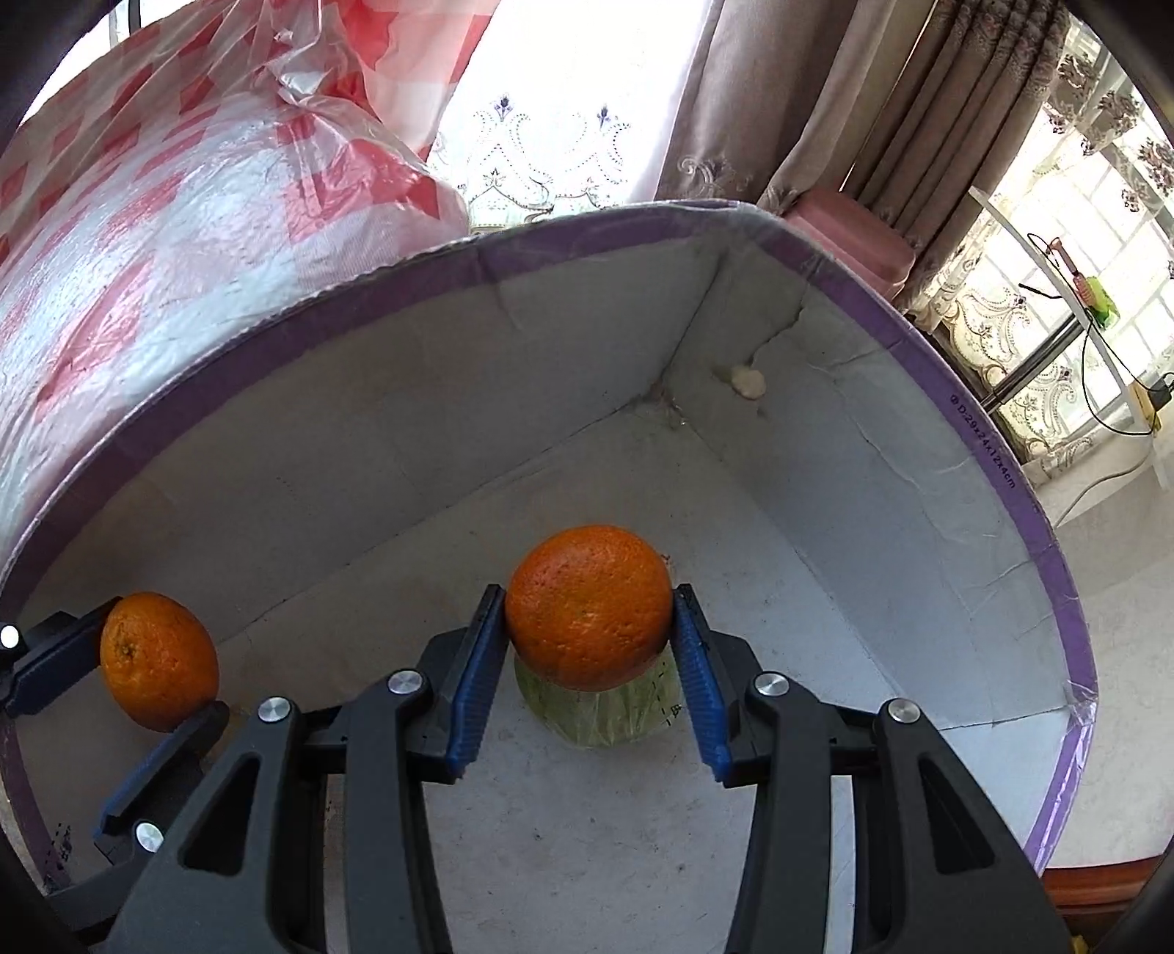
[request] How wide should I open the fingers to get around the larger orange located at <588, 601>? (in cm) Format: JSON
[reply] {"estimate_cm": 4.0}
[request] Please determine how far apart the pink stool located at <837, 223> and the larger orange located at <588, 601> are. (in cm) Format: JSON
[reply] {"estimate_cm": 91.9}
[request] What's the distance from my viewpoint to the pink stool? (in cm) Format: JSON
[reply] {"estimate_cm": 67.1}
